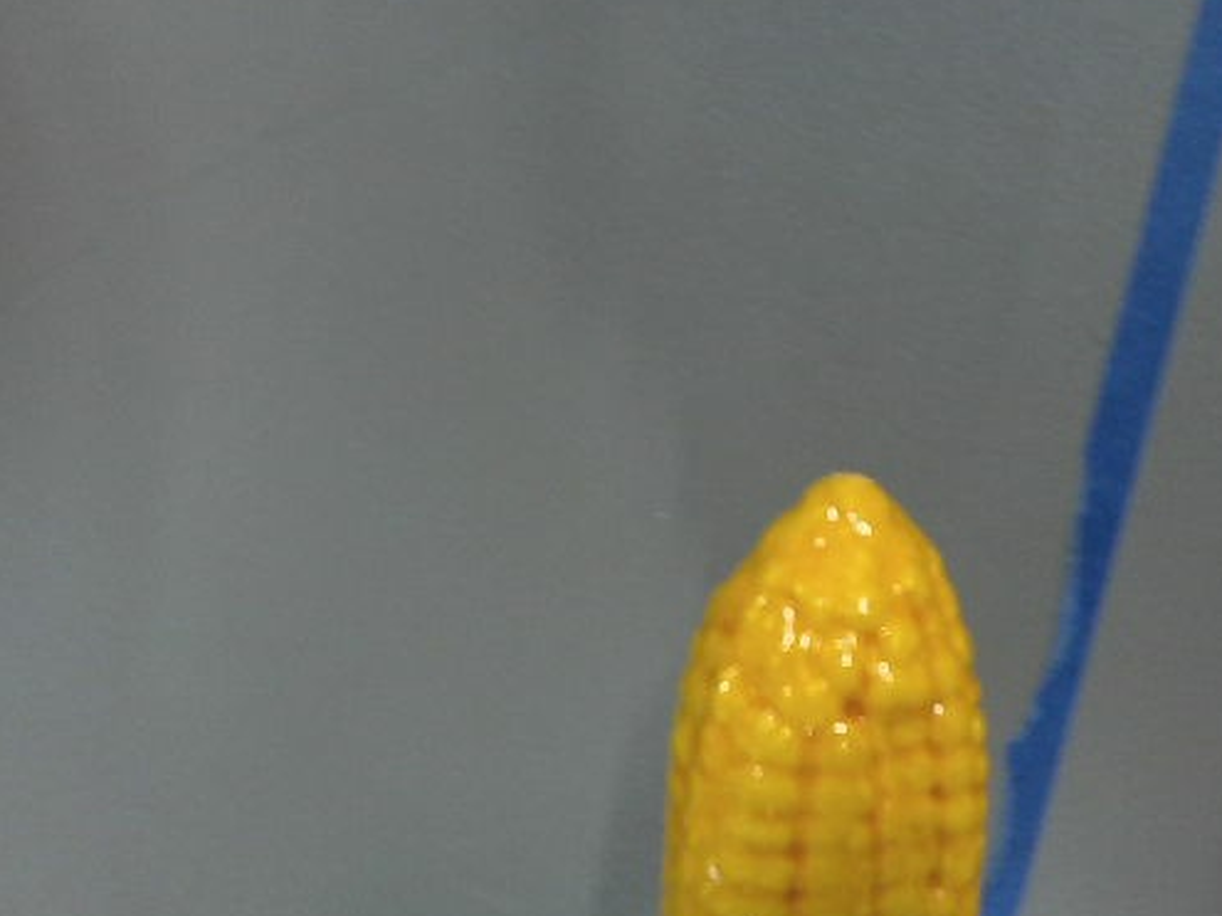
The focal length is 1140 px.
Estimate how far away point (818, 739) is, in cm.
13.6
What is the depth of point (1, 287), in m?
0.240
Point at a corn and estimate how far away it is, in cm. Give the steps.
Position in the image: (828, 816)
Edge pixels: (673, 748), (986, 764)
Span in the image = √((986 - 673)² + (764 - 748)²) = 313 px
True span ≈ 4.0 cm
Depth = focal length · true span / span in the image = 1140 · 4.0 / 313 = 14.6 cm
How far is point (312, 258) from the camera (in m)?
0.229
